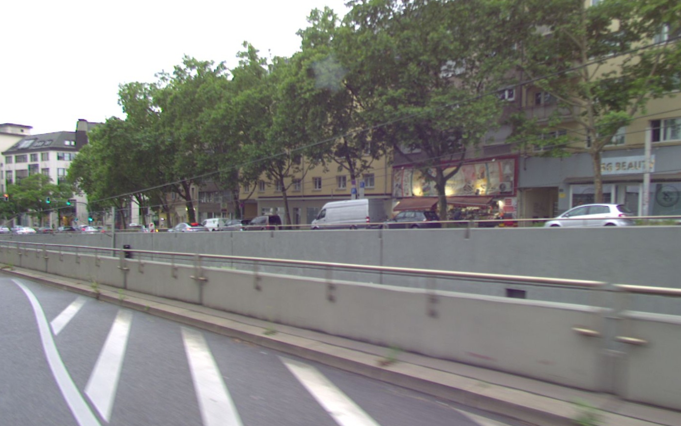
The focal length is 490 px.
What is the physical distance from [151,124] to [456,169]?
4177 cm

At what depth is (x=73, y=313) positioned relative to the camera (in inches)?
350

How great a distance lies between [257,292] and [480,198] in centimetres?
3169

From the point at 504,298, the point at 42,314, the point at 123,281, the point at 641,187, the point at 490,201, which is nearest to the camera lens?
the point at 42,314

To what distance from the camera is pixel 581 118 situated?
31.0 meters

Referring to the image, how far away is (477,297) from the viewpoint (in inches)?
547

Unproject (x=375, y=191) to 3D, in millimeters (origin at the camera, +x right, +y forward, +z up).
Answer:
(3305, 45366, 1904)

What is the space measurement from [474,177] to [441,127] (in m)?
5.42

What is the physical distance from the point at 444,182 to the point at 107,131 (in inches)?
1520

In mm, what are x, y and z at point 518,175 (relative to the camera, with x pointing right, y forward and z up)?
(12721, 34371, 2558)

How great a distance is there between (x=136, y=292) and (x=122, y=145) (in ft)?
171

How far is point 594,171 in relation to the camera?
2529 cm

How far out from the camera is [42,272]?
52.4 feet

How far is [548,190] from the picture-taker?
37268 millimetres

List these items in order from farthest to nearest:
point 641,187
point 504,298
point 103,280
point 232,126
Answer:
point 232,126 > point 641,187 > point 504,298 > point 103,280

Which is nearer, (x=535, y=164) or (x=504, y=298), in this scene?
(x=504, y=298)

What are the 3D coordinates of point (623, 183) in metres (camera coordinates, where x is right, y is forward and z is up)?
(17.76, 29.96, 1.81)

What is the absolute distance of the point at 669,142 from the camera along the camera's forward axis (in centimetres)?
2718

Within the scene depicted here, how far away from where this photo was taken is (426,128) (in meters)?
30.3

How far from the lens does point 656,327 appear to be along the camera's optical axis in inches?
414

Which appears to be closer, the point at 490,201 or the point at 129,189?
the point at 490,201

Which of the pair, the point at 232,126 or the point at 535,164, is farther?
the point at 232,126

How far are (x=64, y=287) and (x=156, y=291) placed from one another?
4.11 metres
